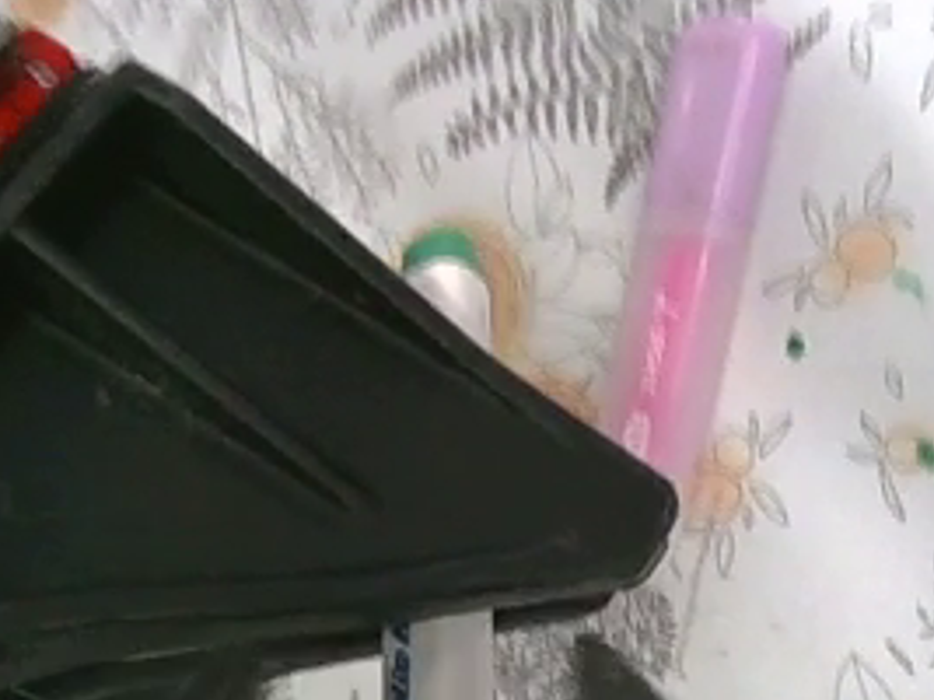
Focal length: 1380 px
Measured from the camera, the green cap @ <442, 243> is 33.8 cm away.
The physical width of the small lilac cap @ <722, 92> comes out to 2.2 cm.
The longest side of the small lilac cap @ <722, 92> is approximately 4.4 cm.
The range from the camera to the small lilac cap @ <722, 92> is 28.3 cm.
